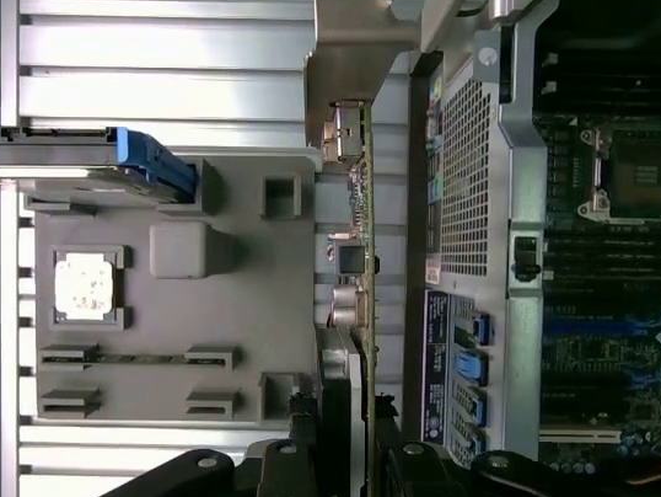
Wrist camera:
How much distance separates the camera from the gpu at column 355, row 252?
5.5 in

How much distance separates the camera from the point at column 172, row 365?
13.8 in

How much distance separates the camera from the point at column 247, row 43?
15.3 in

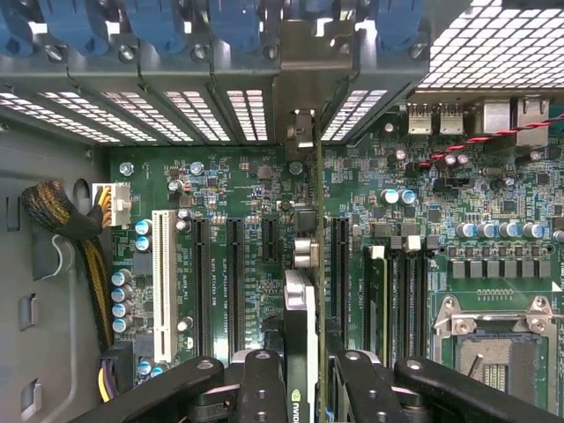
How much distance separates the camera from the gpu at column 301, row 325?
5.0 in

How much distance separates the camera from the green motherboard at column 219, row 185?
8.2 in

How much distance separates the camera from the point at column 161, row 133?
6.9 in

